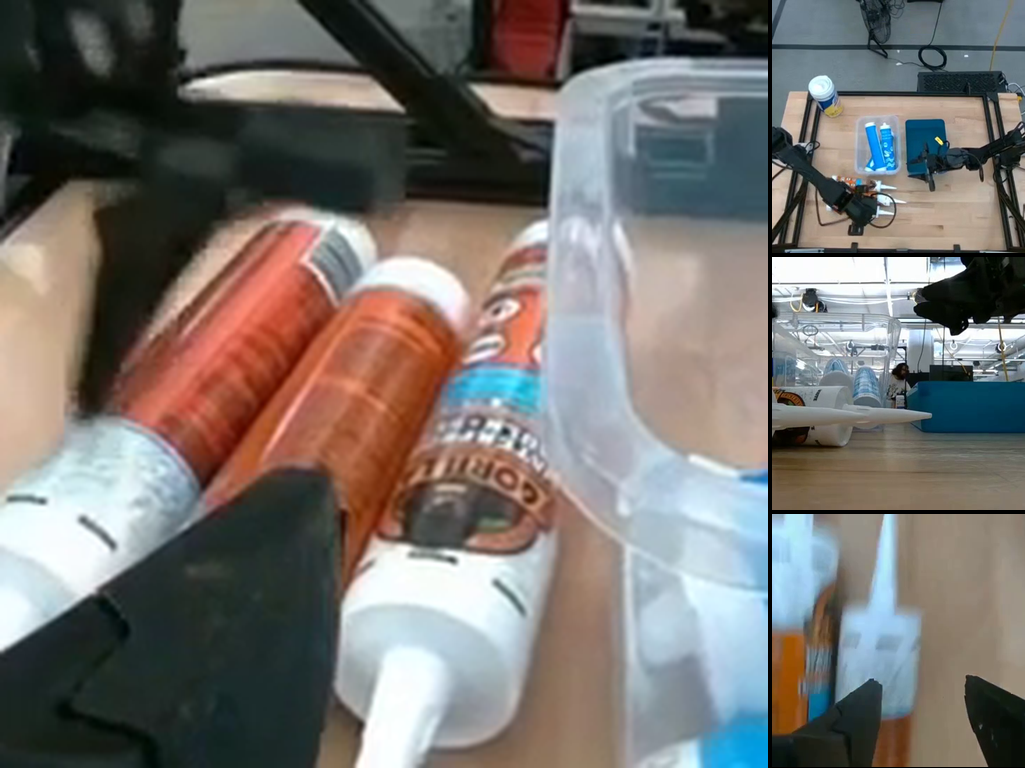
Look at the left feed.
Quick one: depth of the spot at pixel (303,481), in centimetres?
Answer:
about 10 cm
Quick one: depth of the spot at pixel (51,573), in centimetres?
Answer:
about 29 cm
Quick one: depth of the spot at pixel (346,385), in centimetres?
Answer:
about 35 cm
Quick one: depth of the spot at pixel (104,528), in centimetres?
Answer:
about 31 cm
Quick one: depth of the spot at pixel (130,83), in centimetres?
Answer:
about 28 cm
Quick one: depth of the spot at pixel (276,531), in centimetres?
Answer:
about 9 cm
